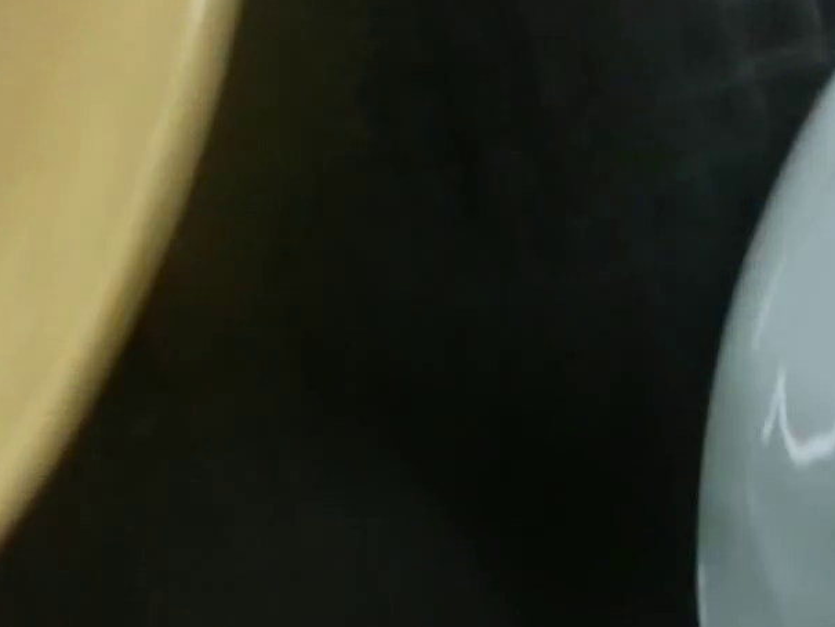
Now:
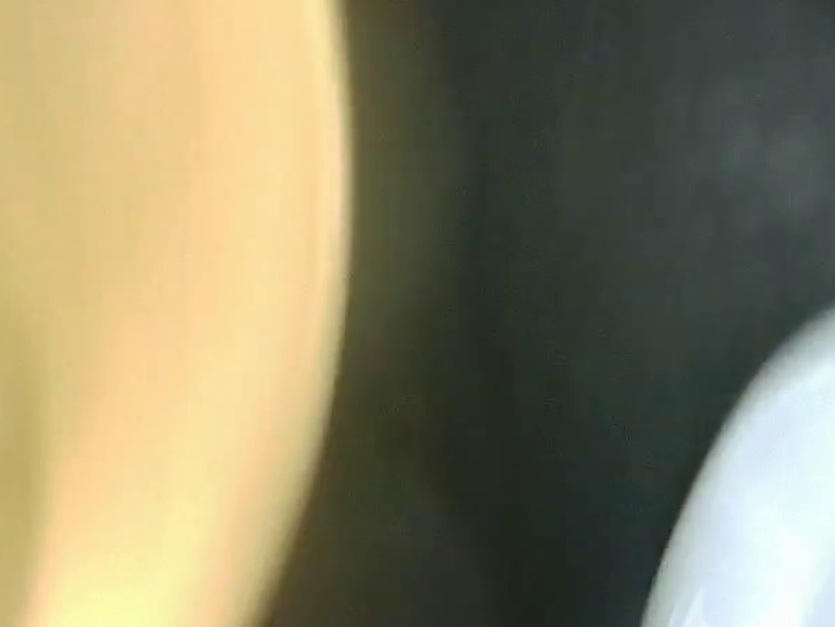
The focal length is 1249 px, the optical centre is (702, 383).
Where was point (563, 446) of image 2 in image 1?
[594, 195]
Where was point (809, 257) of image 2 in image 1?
out of view
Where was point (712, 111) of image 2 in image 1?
out of view
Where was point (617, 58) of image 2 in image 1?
out of view
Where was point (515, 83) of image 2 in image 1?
out of view
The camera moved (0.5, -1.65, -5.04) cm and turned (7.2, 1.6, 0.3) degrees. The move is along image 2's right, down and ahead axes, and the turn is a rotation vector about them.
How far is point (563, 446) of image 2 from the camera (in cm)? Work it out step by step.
In image 1: (594, 195)
Lens distortion: small
Without the rotation = (594, 195) rotated by (-7.2, -1.6, -0.3) degrees = (560, 354)
Disparity in y = 354 − 446 = -92 px
Pixels from centre = 354 − 383 = -29 px
Depth = (focal length × move down − pixels from centre × move ahead) ÷ disparity = (1249 × (-1.65) − (-29) × (-5.04)) ÷ (-92) = (-2060.85 − 146.16) ÷ (-92) = -2207.01 ÷ (-92) = 24.0 cm
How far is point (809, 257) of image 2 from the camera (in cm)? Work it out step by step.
In image 1: out of view, so can't triangulate
Estimated depth ≈ 23.5 cm
